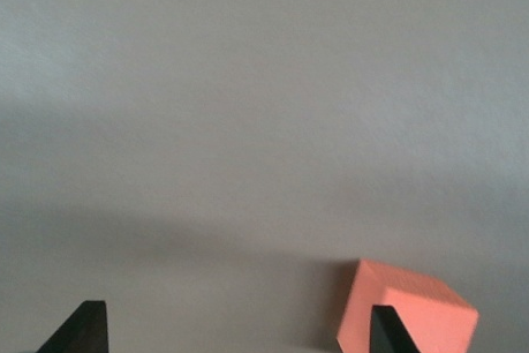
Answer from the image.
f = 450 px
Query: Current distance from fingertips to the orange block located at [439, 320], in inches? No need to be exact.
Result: about 6 in
